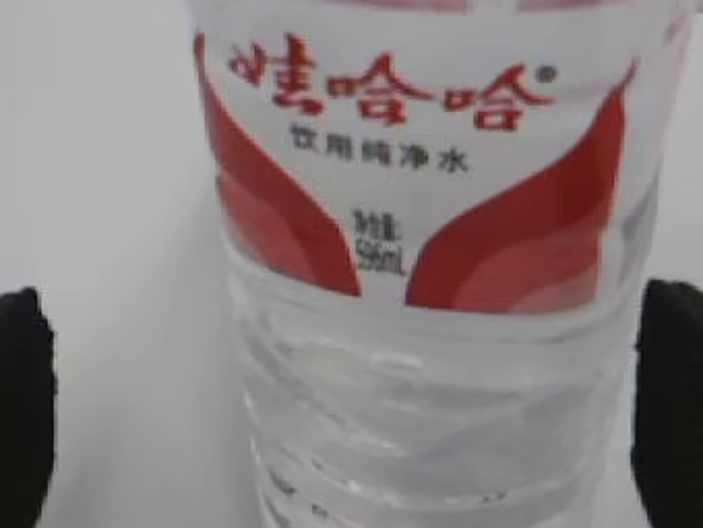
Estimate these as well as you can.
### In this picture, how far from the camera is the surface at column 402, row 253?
0.125m

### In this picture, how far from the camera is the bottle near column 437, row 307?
0.131m

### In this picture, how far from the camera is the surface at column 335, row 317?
0.137m

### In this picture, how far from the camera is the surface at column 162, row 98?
0.322m

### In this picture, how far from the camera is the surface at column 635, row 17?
0.335m

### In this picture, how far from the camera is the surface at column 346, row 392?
0.150m

